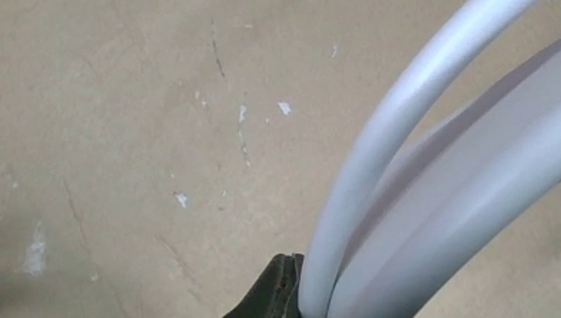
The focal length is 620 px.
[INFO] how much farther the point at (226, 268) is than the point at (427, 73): 0.231 meters
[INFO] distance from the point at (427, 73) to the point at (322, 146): 0.215 meters
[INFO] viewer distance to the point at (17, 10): 0.334 meters
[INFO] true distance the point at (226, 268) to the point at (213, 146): 0.063 meters
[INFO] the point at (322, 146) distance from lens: 0.304 meters
